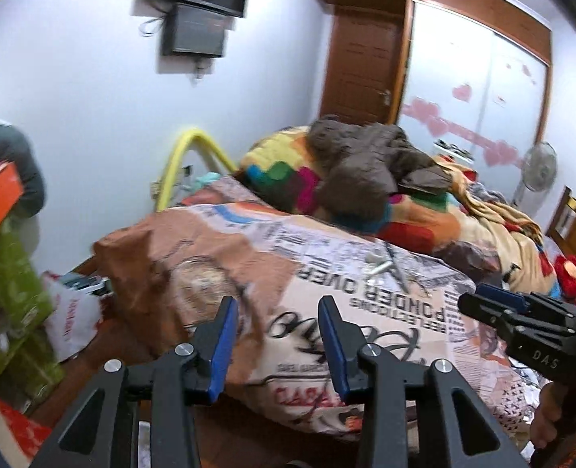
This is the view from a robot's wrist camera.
Which is nearer to the camera, would you say: the spot at (185, 263) or the bed at (358, 287)? Answer: The spot at (185, 263).
What is the Euclidean distance between the spot at (295, 363) and the bed at (358, 287) (cm)? Answer: 19.6 centimetres.
distance from camera to the spot at (165, 77) (cm)? Answer: 93.7 centimetres.
Which is closer: the spot at (84, 162), the spot at (340, 164)? Answer: The spot at (340, 164).
Tell me the distance between the spot at (340, 164) and the spot at (185, 263). [cm] Answer: 45.2 centimetres.
If I drew a straight line from the spot at (417, 54) to the spot at (84, 162), how long would it be (cm)? Answer: 251.5 centimetres.
The spot at (321, 35) vs the spot at (295, 363), which is nearer the lens? Answer: The spot at (295, 363).
